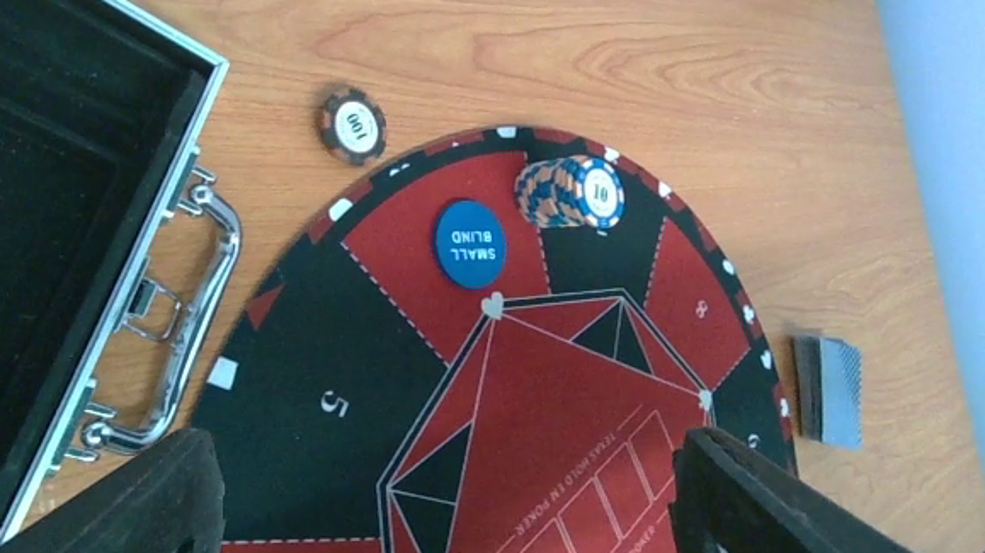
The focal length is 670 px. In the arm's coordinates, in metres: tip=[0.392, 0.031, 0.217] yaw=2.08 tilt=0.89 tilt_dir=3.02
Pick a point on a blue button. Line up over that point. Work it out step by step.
Blue button: pixel (468, 237)
Going straight down, the gripper lands at: (132, 423)
Error right in the picture ≈ 0.162 m
Error up in the picture ≈ 0.095 m
Picture right, in the arm's axes = (cos(yaw), sin(yaw)) = (cos(2.08), sin(2.08)) = (-0.487, 0.873)
Picture up, in the arm's axes = (-sin(yaw), cos(yaw)) = (-0.873, -0.487)
Move = error right * picture right + error up * picture up = 0.162 * (-0.487, 0.873) + 0.095 * (-0.873, -0.487) = (-0.162, 0.095) m
New position = tip + move = (0.392, 0.031) + (-0.162, 0.095) = (0.230, 0.126) m
Length of the move = sqrt((-0.162)^2 + 0.095^2) = 0.188 m
Lined up before moving (within 0.02 m)? 0.188 >= 0.02, so no
